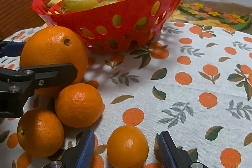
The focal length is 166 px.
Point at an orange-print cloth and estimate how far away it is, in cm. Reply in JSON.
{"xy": [224, 87], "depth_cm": 16.5}
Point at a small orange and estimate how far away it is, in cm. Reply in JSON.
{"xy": [127, 148], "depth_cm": 11.1}
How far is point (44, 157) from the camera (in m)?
0.13
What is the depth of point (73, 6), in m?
0.22
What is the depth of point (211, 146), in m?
0.12
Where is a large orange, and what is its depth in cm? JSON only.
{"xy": [53, 52], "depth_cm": 13.4}
